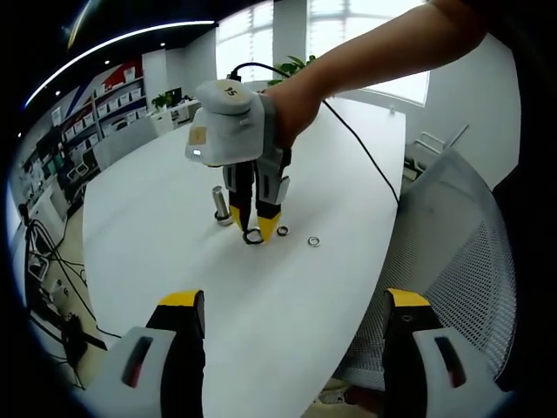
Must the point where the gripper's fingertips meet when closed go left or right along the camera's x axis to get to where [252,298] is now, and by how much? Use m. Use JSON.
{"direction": "left", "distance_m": 0.046}

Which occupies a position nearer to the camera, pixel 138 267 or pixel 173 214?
pixel 138 267

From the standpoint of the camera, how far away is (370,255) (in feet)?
0.825

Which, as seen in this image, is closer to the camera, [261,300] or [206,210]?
[261,300]

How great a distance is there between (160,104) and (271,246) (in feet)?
10.152

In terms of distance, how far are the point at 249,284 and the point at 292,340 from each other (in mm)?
91

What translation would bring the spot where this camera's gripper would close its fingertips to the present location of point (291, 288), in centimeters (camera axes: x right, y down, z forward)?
(0.1, 3.7, 10.3)

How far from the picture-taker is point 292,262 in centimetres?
24.7

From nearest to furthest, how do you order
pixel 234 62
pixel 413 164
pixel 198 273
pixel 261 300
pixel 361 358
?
pixel 361 358, pixel 261 300, pixel 198 273, pixel 413 164, pixel 234 62

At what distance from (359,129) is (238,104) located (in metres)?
0.810

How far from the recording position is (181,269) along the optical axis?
0.758ft

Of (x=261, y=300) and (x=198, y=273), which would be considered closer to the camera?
(x=261, y=300)

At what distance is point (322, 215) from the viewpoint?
31.8 cm

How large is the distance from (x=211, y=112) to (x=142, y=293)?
0.263 m

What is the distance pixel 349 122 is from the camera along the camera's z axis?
2.789ft

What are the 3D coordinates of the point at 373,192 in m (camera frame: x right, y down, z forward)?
(0.189, -0.043, 0.371)

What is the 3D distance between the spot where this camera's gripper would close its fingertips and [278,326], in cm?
9.7

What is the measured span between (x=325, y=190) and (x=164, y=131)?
235.6cm

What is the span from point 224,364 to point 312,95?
30.6 centimetres

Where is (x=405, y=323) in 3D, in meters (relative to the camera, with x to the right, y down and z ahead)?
(0.058, 0.055, 0.065)

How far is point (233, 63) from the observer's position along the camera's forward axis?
2816 millimetres

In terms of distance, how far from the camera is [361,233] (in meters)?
0.285

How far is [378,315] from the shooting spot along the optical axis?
183 mm

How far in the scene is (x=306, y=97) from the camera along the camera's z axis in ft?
0.543

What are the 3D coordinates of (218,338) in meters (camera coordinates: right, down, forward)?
(-0.080, 0.144, 0.164)

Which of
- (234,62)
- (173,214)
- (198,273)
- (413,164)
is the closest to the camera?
(198,273)

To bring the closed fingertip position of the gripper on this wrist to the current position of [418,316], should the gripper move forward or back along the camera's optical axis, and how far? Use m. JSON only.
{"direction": "back", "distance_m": 0.049}
